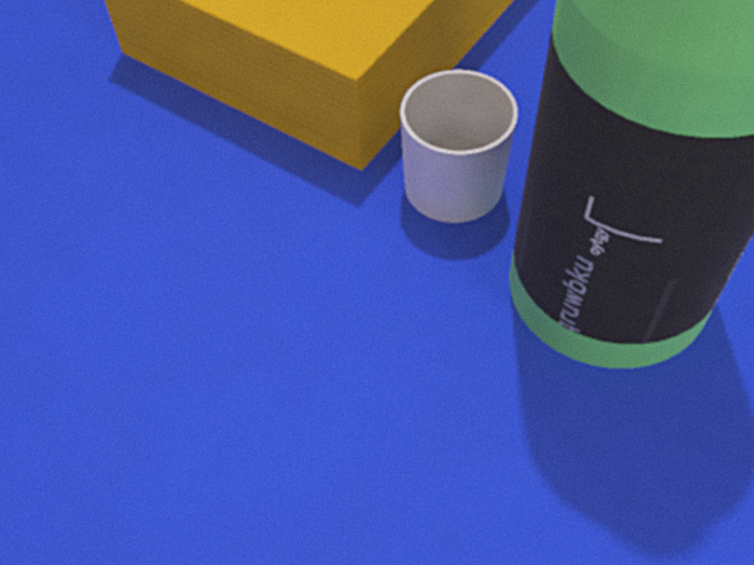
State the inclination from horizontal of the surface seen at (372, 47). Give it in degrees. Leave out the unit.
1

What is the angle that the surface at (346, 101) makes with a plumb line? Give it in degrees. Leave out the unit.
0

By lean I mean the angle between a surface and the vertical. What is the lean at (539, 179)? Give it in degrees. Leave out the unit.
0

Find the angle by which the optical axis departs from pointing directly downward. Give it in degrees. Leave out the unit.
35

